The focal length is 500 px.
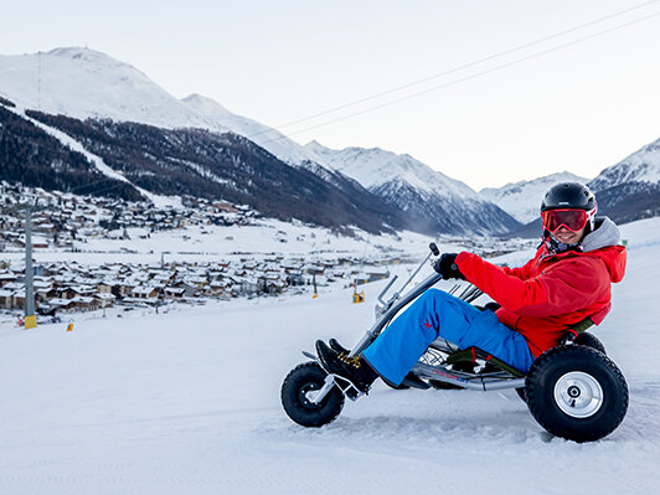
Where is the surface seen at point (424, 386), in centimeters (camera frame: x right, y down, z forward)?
(55, 80, 285)

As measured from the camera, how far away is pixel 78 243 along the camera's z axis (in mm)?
77508

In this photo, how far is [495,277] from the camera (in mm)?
2497

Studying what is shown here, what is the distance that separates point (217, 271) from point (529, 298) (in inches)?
2399

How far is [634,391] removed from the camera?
314 cm

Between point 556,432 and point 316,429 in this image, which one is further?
point 316,429

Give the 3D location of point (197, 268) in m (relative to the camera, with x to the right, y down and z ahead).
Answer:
(-16.30, 2.64, 63.46)

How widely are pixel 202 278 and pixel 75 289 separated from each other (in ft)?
45.5

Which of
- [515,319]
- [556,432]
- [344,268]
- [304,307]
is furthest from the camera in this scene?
[344,268]

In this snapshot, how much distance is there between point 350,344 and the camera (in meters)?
8.77

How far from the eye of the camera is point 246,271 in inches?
2450

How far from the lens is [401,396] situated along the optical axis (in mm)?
3742

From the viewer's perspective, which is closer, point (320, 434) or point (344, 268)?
point (320, 434)

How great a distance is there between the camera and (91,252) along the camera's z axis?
71.3 meters

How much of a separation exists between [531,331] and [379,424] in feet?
3.55

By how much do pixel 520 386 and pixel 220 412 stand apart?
2.41m

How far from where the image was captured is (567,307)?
8.09 ft

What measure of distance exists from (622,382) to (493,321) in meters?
0.69

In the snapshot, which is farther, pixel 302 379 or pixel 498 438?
pixel 302 379

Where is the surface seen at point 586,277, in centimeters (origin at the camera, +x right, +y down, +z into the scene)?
(130, 15, 244)

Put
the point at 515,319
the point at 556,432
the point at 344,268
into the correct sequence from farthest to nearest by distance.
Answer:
the point at 344,268 → the point at 515,319 → the point at 556,432

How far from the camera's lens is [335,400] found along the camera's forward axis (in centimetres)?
307

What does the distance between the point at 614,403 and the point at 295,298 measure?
787 inches
